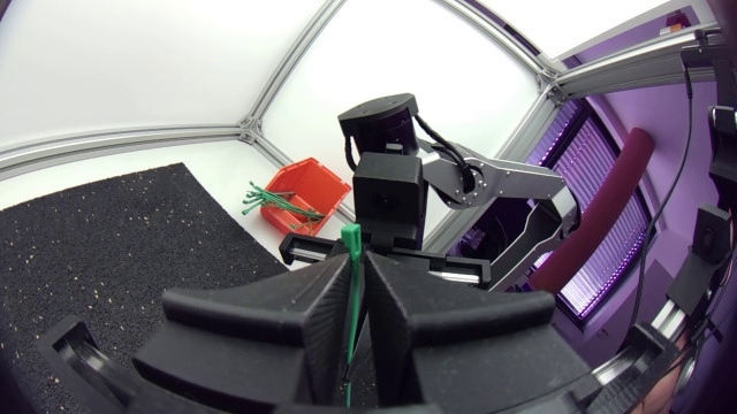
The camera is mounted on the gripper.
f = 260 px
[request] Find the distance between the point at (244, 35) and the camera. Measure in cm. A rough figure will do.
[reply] 54 cm
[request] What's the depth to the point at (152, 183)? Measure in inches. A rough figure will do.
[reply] 15 in
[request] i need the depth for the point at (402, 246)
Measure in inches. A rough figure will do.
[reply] 7 in
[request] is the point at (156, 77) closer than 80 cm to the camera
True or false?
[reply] true
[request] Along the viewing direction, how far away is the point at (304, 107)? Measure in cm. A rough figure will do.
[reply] 81 cm
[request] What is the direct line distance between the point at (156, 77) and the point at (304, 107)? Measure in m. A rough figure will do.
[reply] 0.49 m
